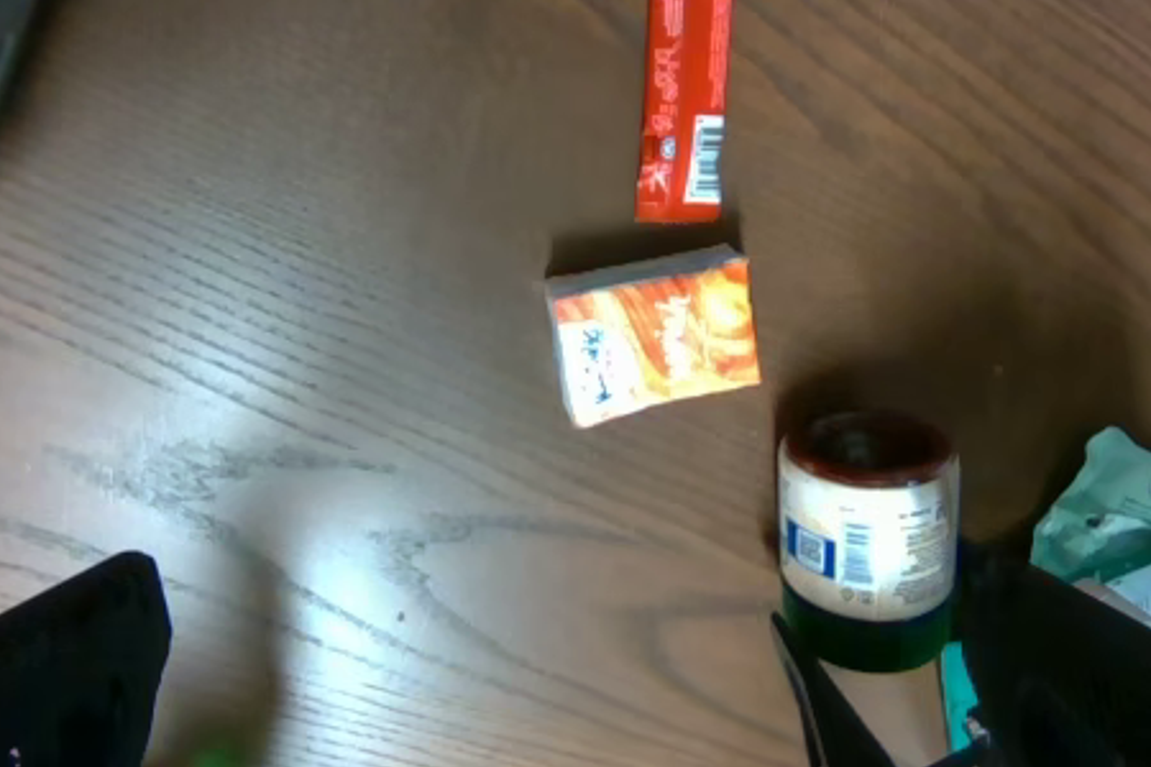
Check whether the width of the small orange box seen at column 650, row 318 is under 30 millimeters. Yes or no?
No.

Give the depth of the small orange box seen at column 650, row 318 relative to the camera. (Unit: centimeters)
29.6 centimeters.

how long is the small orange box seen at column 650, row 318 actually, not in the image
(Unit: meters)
0.072 meters.

